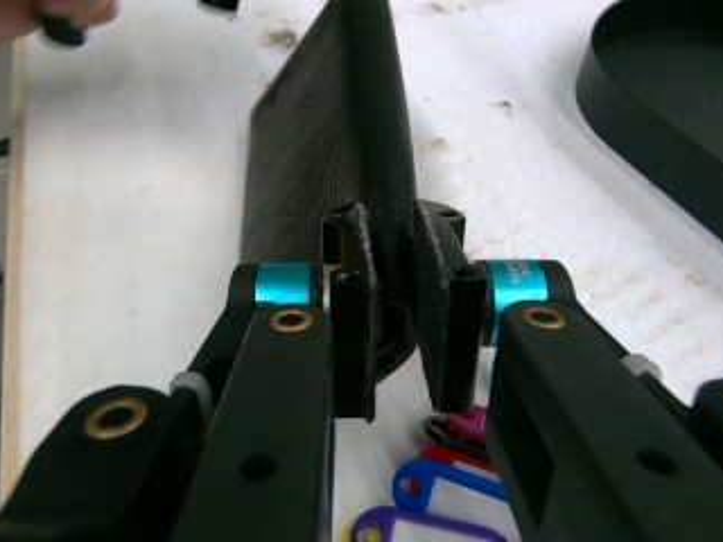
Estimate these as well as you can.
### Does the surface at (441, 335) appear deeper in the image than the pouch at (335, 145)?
no

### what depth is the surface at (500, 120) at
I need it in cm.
approx. 27 cm

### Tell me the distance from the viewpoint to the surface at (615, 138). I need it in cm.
approx. 24 cm

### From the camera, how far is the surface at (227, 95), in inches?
approx. 11 in

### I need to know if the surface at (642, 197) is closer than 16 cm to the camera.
no

